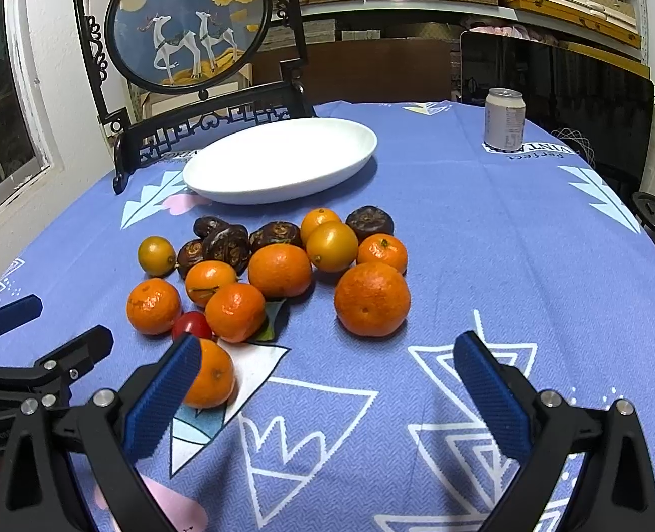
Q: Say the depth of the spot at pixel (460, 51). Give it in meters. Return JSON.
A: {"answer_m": 0.826}
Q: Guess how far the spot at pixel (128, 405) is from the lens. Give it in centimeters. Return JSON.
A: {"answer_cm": 6.5}
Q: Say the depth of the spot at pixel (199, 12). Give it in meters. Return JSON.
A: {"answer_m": 0.359}
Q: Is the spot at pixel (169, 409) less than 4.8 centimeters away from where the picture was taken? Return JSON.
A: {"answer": false}
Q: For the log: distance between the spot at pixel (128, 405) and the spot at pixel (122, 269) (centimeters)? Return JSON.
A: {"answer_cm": 26.6}
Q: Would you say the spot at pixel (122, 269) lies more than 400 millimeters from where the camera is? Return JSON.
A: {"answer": false}
